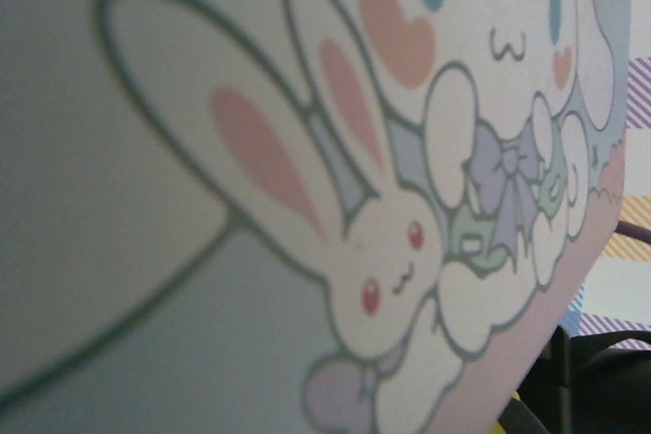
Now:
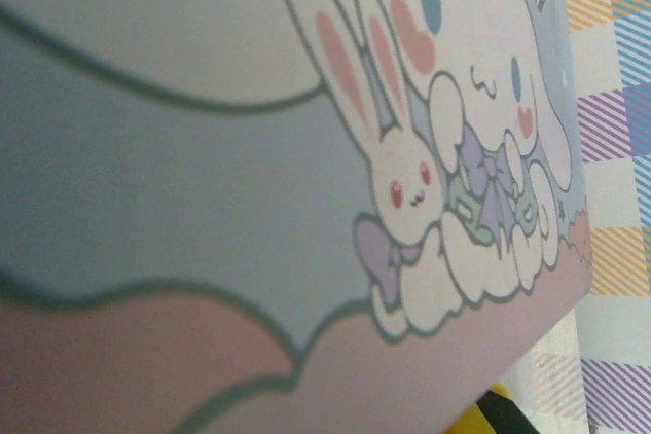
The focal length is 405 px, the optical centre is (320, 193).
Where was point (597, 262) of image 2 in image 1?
hidden
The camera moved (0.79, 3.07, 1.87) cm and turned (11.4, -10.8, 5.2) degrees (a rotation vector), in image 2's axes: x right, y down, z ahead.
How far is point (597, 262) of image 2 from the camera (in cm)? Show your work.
In image 1: hidden, so can't triangulate
Estimated depth ≈ 52.9 cm
